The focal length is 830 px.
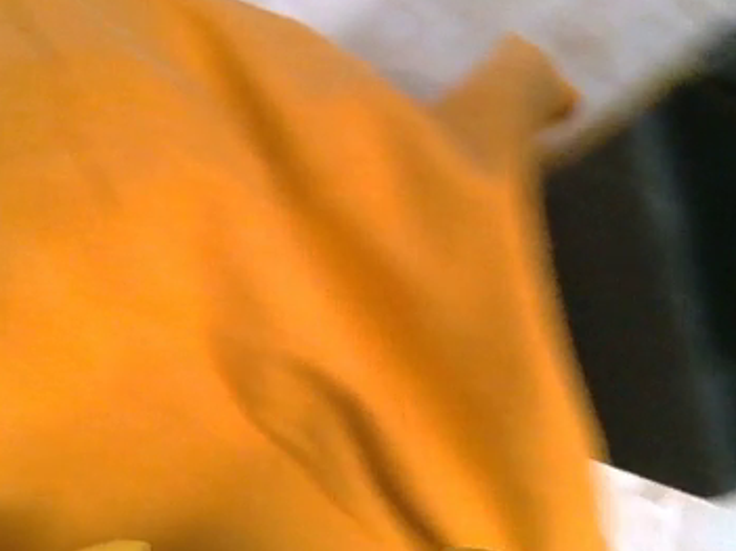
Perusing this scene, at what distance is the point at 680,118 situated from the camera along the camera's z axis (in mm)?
106

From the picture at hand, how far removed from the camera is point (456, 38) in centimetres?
25.9

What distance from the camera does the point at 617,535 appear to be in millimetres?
214

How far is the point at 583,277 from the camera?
4.80 inches

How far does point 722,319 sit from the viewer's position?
4.42 inches

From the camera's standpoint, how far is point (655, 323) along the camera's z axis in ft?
0.374

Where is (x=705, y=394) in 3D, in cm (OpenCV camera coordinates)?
(4.4, 1.6, 11.3)

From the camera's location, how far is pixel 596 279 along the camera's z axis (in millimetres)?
120

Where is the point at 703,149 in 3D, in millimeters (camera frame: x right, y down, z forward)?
(41, -16, 106)

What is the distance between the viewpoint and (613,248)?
11.5 cm

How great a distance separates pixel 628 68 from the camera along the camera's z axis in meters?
0.285

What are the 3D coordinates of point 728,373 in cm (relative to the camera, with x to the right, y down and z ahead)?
(4.8, 1.3, 11.4)
